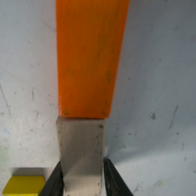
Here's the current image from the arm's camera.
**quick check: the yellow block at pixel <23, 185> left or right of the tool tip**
Confirmed: left.

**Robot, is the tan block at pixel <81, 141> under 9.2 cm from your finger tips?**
yes

